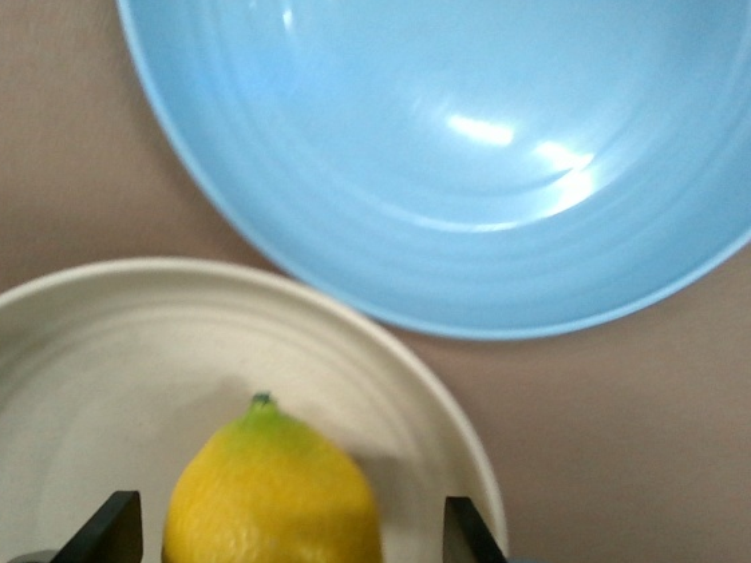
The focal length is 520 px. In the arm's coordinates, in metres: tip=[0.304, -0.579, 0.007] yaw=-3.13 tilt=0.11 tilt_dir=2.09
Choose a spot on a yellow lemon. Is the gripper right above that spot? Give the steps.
Yellow lemon: at (273, 540)
Spot straight below the gripper: (294, 521)
Error right in the image ≈ -0.005 m
Error up in the image ≈ 0.017 m (measured parallel to the ground, though from here the point appears below the landing spot)
Image right, in the arm's axes = (cos(yaw), sin(yaw)) = (cos(-3.13), sin(-3.13)) = (-1.000, -0.012)
Image up, in the arm's axes = (-sin(yaw), cos(yaw)) = (0.012, -1.000)
Move = error right × image right + error up × image up = -0.005 × (-1.000, -0.012) + 0.017 × (0.012, -1.000) = (0.005, -0.017) m
New position = tip + move = (0.304, -0.579) + (0.005, -0.017) = (0.309, -0.596) m
Distance to move = √(0.005² + (-0.017)²) = 0.018 m
Lined up (within 0.02 m)? 0.018 < 0.02, so yes
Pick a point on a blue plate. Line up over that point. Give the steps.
Blue plate: at (481, 169)
Spot straight below the gripper: (294, 521)
Error right in the image ≈ 0.059 m
Error up in the image ≈ 0.107 m
Image right, in the arm's axes = (cos(yaw), sin(yaw)) = (cos(-3.13), sin(-3.13)) = (-1.000, -0.012)
Image up, in the arm's axes = (-sin(yaw), cos(yaw)) = (0.012, -1.000)
Move = error right × image right + error up × image up = 0.059 × (-1.000, -0.012) + 0.107 × (0.012, -1.000) = (-0.058, -0.108) m
New position = tip + move = (0.304, -0.579) + (-0.058, -0.108) = (0.246, -0.687) m
Distance to move = √((-0.058)² + (-0.108)²) = 0.123 m
Lined up already (within 0.02 m)? 0.123 ≥ 0.02, so no
